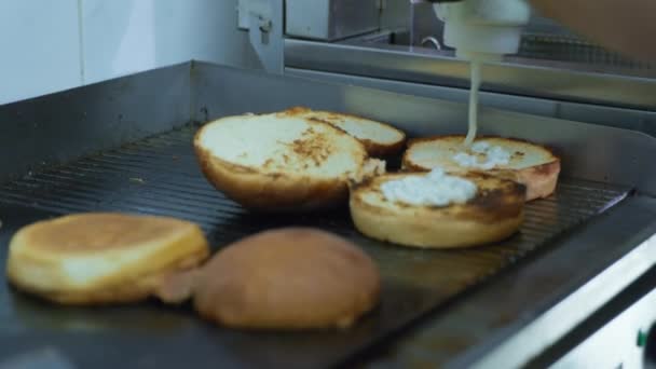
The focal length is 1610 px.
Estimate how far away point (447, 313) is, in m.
0.872
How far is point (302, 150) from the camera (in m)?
1.052
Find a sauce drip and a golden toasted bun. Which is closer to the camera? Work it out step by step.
Sauce drip: at (473, 101), depth ≈ 111.4 cm
Golden toasted bun: at (101, 256), depth ≈ 87.5 cm
Compare the depths: 87.5 < 111.4
Closer to the camera: golden toasted bun
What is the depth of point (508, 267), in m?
0.940
